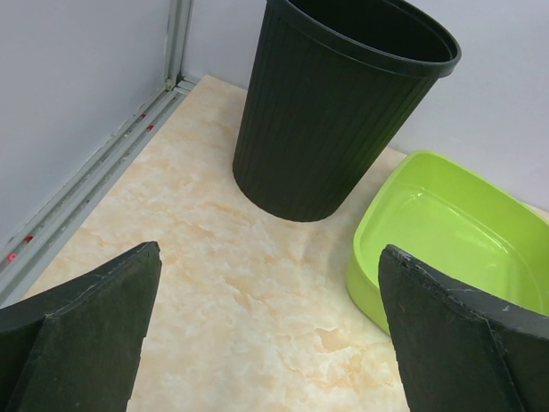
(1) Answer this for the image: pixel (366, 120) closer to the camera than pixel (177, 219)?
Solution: Yep
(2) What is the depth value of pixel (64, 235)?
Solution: 44.9 cm
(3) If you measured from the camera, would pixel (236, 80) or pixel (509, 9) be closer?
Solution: Pixel (509, 9)
